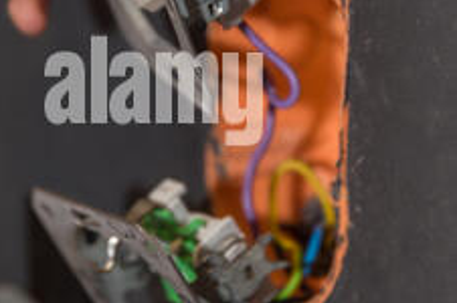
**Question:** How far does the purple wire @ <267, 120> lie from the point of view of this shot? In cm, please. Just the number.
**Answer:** 42.1

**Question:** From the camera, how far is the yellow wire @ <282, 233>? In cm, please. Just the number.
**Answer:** 43.3

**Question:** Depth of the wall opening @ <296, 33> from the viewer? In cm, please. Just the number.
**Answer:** 42.5

